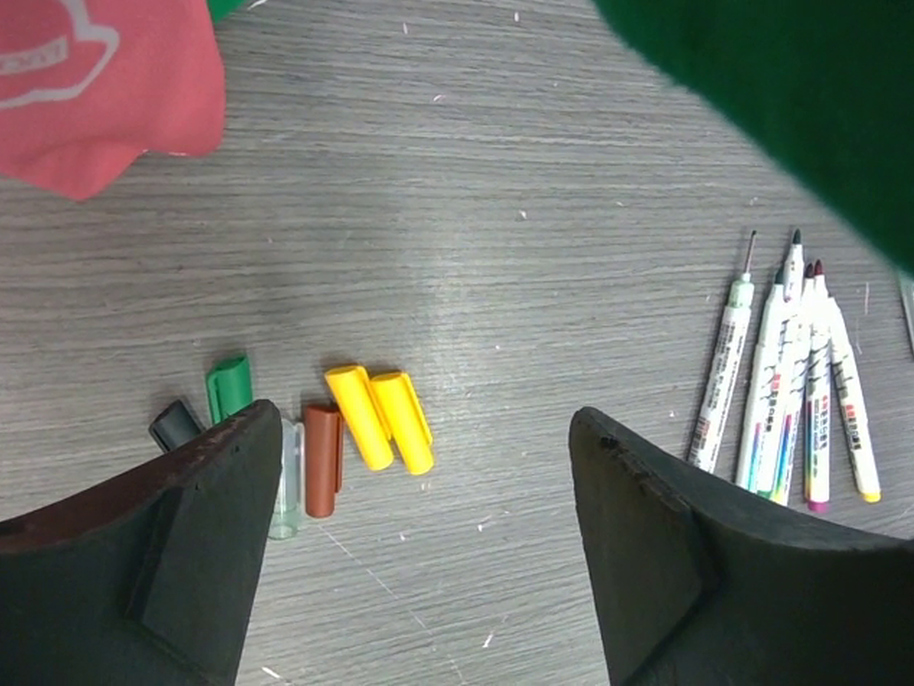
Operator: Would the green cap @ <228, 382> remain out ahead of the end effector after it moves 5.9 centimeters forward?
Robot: No
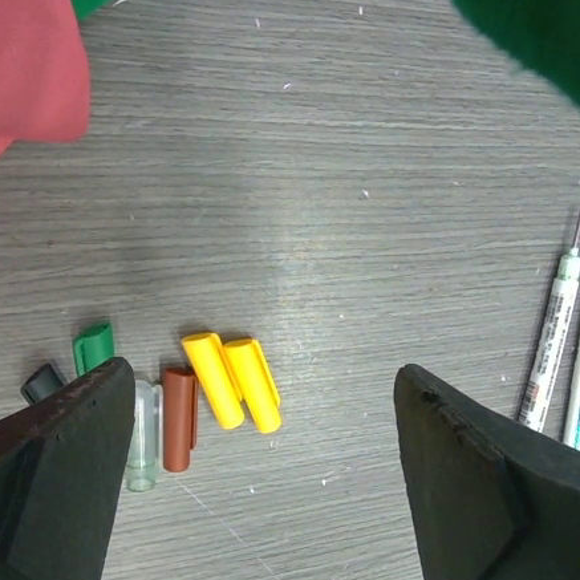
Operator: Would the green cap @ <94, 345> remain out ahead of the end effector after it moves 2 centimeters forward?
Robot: Yes
